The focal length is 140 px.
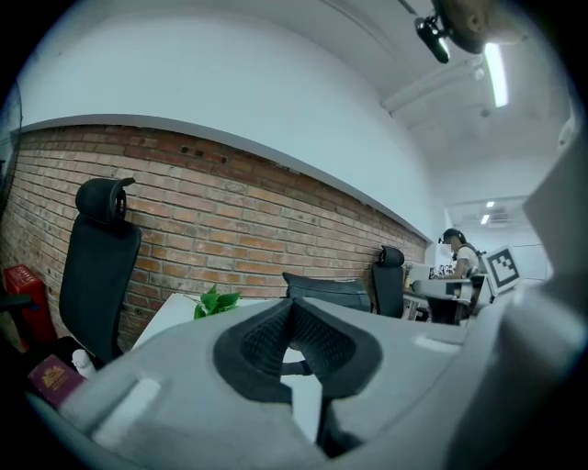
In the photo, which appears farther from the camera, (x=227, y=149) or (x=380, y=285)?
(x=380, y=285)

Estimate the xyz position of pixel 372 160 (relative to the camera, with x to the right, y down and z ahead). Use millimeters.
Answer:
(563, -525, 857)

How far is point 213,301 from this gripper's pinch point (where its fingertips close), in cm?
38.6

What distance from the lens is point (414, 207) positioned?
124.7 centimetres

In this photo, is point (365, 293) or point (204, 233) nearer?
point (365, 293)

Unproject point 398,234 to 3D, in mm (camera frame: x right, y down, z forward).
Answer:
(1120, 18, 1295)

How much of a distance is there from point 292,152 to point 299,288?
54.5 cm

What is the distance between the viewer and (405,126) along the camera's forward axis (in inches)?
54.13

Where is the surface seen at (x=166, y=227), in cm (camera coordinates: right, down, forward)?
(-51.6, -2.3, 44.5)

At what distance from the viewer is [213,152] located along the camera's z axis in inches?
20.76

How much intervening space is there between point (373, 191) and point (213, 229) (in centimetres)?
95.5

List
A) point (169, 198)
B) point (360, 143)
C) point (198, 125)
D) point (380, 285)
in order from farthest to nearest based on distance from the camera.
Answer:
1. point (380, 285)
2. point (360, 143)
3. point (169, 198)
4. point (198, 125)

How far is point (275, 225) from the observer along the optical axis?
66.6 cm

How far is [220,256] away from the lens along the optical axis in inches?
21.58

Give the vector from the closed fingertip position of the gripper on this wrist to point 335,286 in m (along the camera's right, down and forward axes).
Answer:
(0.127, 0.124, 0.317)

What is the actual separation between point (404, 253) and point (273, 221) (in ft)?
5.325

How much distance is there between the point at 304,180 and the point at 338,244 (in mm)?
446

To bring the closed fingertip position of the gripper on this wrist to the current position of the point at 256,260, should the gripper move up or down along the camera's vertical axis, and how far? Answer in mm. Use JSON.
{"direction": "down", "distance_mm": 73}

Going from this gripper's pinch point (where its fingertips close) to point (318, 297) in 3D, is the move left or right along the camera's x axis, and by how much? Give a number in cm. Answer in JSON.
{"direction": "right", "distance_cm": 6.2}

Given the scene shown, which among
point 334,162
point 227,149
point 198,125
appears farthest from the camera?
point 334,162

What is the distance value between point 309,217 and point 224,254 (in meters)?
0.468

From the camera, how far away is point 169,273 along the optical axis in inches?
17.49

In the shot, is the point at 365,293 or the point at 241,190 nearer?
the point at 365,293

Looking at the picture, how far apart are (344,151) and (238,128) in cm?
58.6

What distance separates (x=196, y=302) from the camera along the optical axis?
44.5cm

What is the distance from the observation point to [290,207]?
2.316 feet

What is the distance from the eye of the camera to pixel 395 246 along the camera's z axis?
1259 mm
